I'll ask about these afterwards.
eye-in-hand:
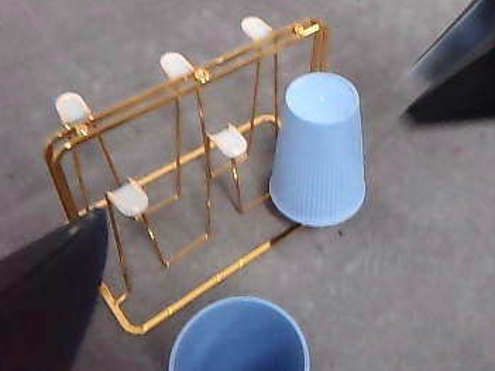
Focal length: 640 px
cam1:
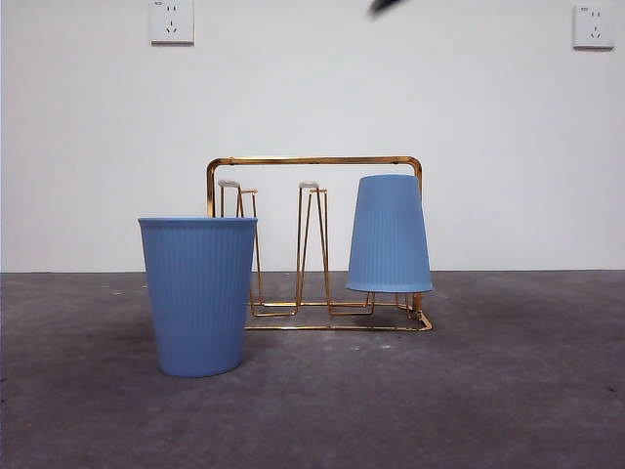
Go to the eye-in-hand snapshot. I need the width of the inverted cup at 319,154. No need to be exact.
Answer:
71 millimetres
